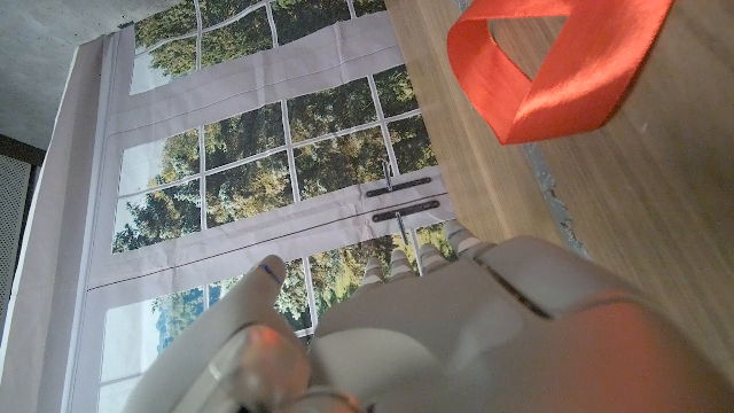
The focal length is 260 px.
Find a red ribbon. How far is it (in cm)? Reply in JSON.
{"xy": [559, 104], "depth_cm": 13.7}
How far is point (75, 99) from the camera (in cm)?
67.4
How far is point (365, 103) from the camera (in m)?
0.543
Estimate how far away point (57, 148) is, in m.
0.626
